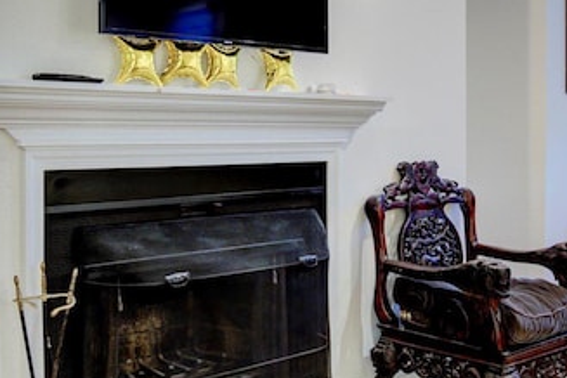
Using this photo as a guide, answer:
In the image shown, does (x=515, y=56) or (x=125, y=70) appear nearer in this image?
(x=125, y=70)

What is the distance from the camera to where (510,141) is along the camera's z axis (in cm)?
437

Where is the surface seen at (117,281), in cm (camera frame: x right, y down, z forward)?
(-49, 27, 231)

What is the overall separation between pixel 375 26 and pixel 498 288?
1211 millimetres

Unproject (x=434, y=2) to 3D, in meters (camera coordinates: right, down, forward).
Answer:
(0.67, -0.82, 3.51)

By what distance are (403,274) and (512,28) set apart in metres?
1.98

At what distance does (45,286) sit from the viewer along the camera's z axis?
2210 millimetres

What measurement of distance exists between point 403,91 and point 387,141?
0.78 feet

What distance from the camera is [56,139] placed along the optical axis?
7.38 ft

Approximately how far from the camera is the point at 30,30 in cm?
224

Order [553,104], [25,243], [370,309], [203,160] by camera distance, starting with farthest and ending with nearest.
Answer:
1. [553,104]
2. [370,309]
3. [203,160]
4. [25,243]

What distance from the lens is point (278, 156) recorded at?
9.34 ft

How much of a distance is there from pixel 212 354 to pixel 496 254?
4.55ft

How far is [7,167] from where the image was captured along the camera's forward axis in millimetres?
2195

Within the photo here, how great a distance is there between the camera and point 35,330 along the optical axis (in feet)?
7.41

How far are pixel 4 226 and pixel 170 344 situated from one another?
648 millimetres

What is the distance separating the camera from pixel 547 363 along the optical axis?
288 cm

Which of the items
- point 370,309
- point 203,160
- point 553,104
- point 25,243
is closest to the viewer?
point 25,243

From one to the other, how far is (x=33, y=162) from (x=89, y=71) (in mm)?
335

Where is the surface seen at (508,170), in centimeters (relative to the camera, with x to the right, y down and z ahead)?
(124, -10, 438)

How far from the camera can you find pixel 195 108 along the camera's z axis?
97.9 inches

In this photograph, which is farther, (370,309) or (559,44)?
(559,44)
